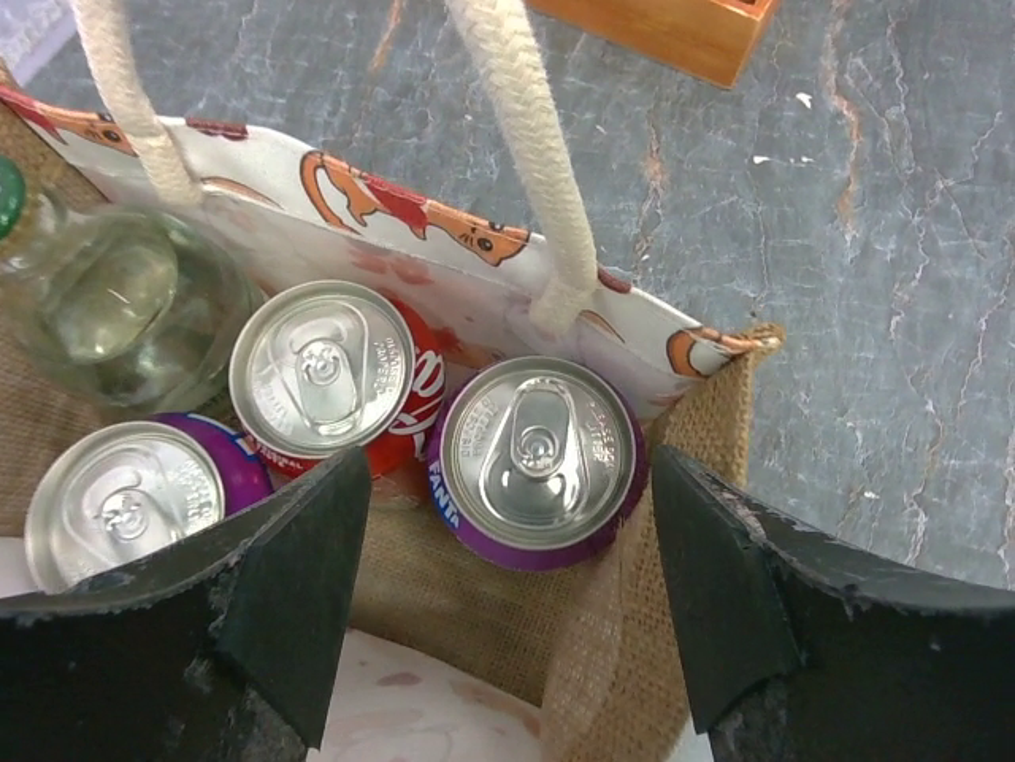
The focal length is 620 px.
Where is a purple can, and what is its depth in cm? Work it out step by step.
Location: (536, 459)
Endpoints: (481, 554), (592, 372)
Size in pixels = √((592 − 481)² + (554 − 372)²) = 213 px
Physical size ≈ 6.0 cm
Distance = focal length × physical size ÷ size in pixels = 620 × 6.0 ÷ 213 = 17.5 cm
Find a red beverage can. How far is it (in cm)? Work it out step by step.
Location: (337, 369)
Endpoints: (230, 376), (444, 383)
Size in pixels = √((444 − 230)² + (383 − 376)²) = 214 px
Physical size ≈ 6.2 cm
Distance = focal length × physical size ÷ size in pixels = 620 × 6.2 ÷ 214 = 18.0 cm
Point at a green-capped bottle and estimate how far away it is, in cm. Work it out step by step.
Location: (129, 308)
Endpoints: (72, 391), (137, 210)
Size in pixels = √((137 − 72)² + (391 − 210)²) = 192 px
Physical size ≈ 5.6 cm
Distance = focal length × physical size ÷ size in pixels = 620 × 5.6 ÷ 192 = 18.1 cm
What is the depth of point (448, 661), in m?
0.261
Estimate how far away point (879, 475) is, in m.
0.279
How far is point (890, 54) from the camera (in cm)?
34.2
